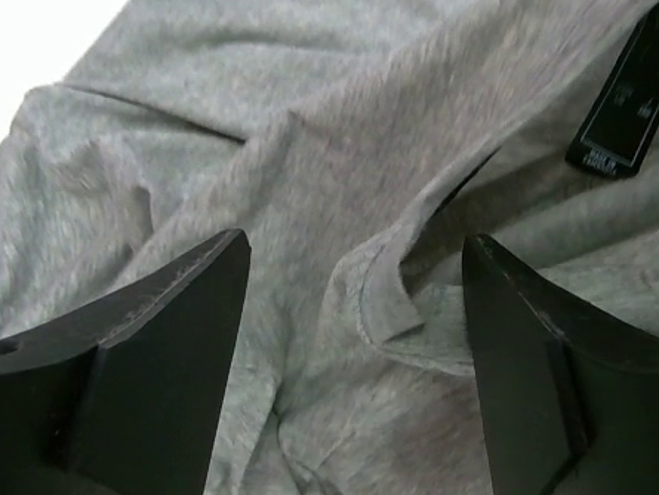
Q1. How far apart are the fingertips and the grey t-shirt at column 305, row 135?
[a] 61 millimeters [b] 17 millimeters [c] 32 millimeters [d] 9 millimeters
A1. [a] 61 millimeters

